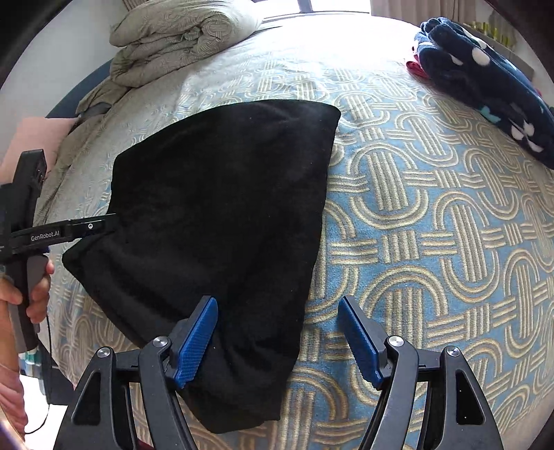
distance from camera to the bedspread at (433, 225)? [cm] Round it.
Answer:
13
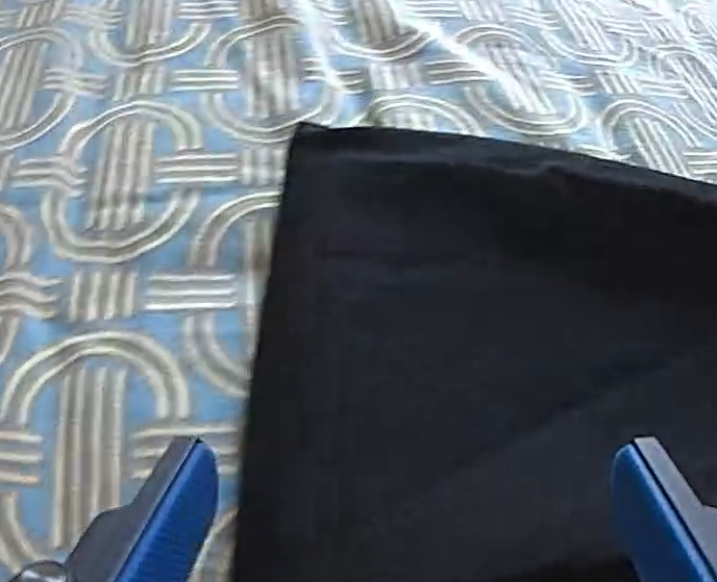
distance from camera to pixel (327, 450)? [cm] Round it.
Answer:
19
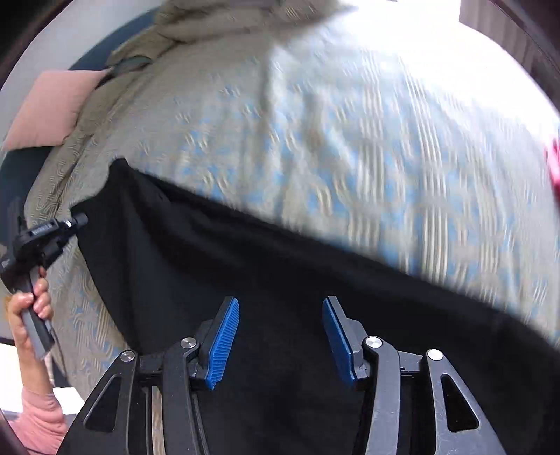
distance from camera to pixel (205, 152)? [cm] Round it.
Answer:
26
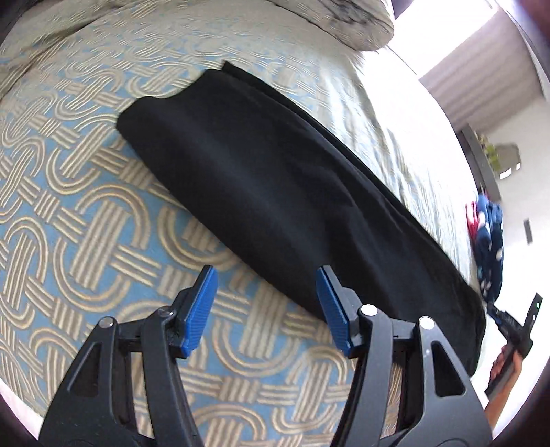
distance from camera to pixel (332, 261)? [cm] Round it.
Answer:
17
